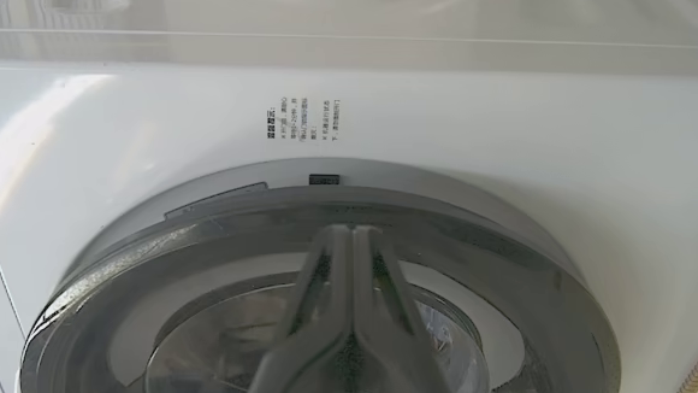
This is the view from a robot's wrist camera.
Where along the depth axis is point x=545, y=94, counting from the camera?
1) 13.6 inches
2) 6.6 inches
1) 13.6 inches
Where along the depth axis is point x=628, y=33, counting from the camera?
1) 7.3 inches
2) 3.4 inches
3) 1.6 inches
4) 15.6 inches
4) 15.6 inches
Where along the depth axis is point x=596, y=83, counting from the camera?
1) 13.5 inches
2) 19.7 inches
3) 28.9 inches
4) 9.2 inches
1) 13.5 inches
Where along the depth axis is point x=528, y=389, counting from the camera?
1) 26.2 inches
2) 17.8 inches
2) 17.8 inches
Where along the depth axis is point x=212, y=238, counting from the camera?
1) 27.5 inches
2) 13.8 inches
2) 13.8 inches
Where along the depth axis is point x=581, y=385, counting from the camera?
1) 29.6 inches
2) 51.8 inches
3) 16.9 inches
3) 16.9 inches
